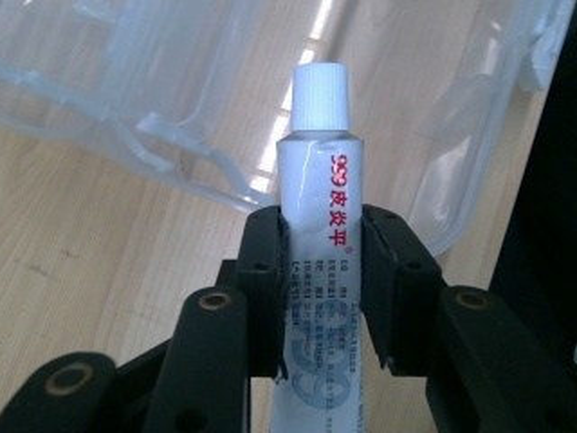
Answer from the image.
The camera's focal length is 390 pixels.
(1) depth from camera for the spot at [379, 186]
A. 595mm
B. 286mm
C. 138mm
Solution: B. 286mm
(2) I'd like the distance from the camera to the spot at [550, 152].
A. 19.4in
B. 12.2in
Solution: B. 12.2in
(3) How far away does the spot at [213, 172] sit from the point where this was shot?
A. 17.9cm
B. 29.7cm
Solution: B. 29.7cm
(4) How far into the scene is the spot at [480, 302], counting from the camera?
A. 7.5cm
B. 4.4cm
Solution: A. 7.5cm
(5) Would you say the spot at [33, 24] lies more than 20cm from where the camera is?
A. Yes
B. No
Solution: A. Yes
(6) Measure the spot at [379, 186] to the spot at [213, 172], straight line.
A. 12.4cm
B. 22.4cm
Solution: A. 12.4cm
